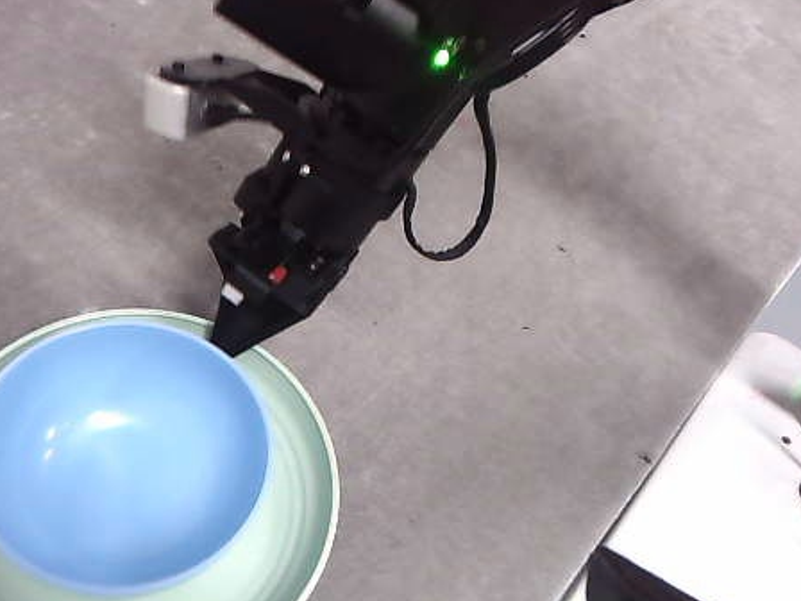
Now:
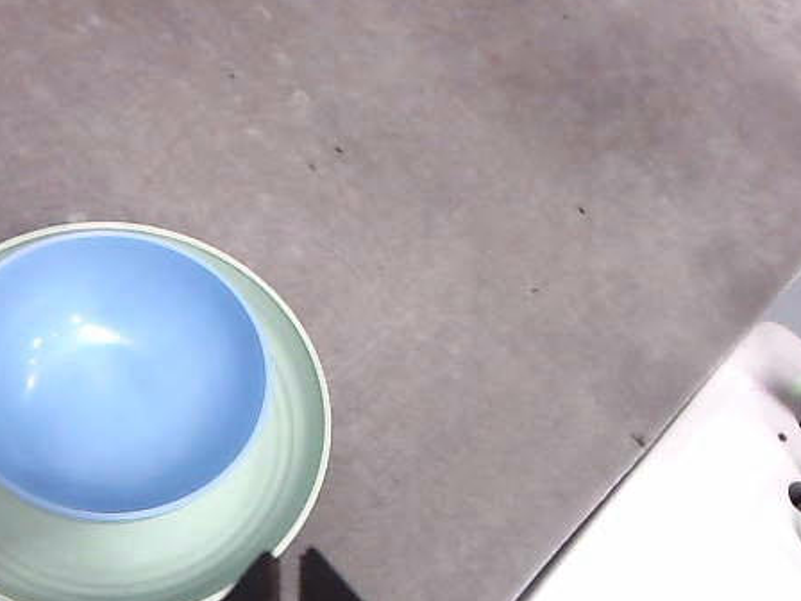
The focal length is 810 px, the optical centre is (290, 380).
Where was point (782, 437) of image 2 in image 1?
[785, 440]
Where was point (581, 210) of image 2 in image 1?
[562, 248]
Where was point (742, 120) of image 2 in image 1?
[708, 148]
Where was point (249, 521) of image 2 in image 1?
[272, 572]
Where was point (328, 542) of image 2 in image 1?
[352, 586]
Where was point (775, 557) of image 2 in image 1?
[796, 557]
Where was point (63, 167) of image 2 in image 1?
[72, 266]
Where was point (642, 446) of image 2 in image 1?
[649, 463]
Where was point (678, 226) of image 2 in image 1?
[657, 252]
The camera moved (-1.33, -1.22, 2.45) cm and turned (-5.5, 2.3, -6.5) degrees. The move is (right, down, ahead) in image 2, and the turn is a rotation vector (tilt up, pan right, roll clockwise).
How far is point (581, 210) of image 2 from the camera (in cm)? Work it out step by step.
Match in image 1: (562, 248)
Lens distortion: small
Corrected for the turn = (562, 248) rotated by (5.5, -2.3, 6.5) degrees = (549, 199)
Shift in x = 549 - 581 = -32 px
Pixels from centre = 549 - 290 = 259 px
Depth = (focal length * move right - pixels from centre * move ahead) / shift = (810 * (-1.33) - 259 * 2.45) / (-32) = (-1077.3 - 634.55) / (-32) = -1711.85 / (-32) = 53.5 cm
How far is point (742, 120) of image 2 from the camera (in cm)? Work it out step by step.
Match in image 1: (708, 148)
Lens distortion: small
Corrected for the turn = (708, 148) rotated by (5.5, -2.3, 6.5) degrees = (707, 115)
Shift in x = 707 - 742 = -35 px
Pixels from centre = 707 - 290 = 417 px
Depth = (focal length * move right - pixels from centre * move ahead) / shift = (810 * (-1.33) - 417 * 2.45) / (-35) = (-1077.3 - 1021.65) / (-35) = -2098.95 / (-35) = 60.0 cm
